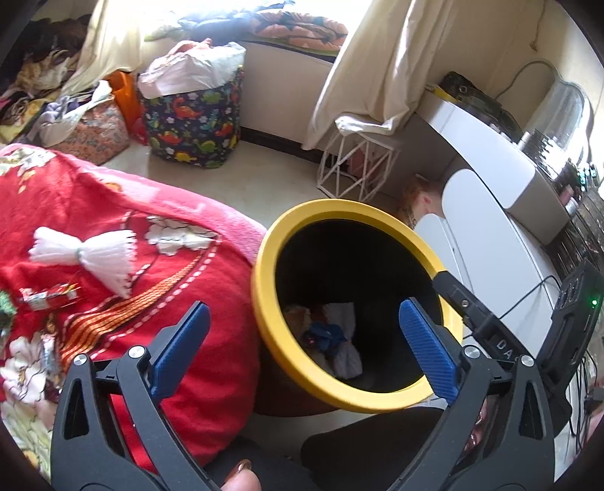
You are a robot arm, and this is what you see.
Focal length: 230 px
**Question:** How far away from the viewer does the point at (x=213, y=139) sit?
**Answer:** 97.5 cm.

